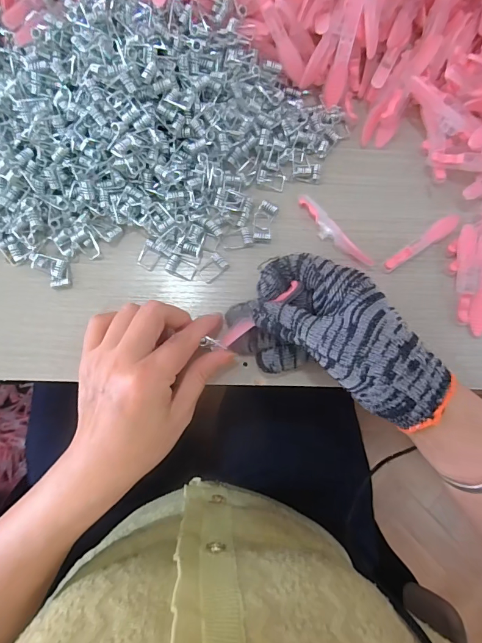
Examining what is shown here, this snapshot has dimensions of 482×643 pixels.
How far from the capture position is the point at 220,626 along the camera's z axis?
21.2 cm

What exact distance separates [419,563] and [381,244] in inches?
38.41

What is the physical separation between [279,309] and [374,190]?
15.2 centimetres

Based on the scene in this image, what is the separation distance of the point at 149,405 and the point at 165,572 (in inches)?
4.48

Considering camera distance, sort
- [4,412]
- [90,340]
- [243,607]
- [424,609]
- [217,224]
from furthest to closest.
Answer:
1. [4,412]
2. [424,609]
3. [217,224]
4. [90,340]
5. [243,607]

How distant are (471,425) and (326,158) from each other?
0.759 ft

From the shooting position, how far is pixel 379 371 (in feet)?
0.723

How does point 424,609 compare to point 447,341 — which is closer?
point 447,341

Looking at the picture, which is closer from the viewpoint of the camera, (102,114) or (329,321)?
(329,321)

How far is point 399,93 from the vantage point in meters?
0.309

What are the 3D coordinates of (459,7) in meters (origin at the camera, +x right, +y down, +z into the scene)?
(0.180, -0.259, 0.316)

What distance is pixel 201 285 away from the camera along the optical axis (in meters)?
0.303

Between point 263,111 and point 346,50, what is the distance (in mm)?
75

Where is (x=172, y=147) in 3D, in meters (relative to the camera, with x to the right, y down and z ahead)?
(-0.053, -0.134, 0.295)

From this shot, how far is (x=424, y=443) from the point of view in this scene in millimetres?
249

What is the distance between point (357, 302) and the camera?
9.27 inches

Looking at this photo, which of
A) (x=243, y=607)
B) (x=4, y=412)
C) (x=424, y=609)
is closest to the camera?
(x=243, y=607)

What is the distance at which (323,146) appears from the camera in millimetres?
315

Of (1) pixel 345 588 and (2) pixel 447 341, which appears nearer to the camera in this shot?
(1) pixel 345 588

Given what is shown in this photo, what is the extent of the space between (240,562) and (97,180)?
29.3cm

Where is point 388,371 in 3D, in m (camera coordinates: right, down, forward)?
(0.084, 0.029, 0.219)

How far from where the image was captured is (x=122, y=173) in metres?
0.291

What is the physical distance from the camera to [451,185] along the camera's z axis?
32.2 cm
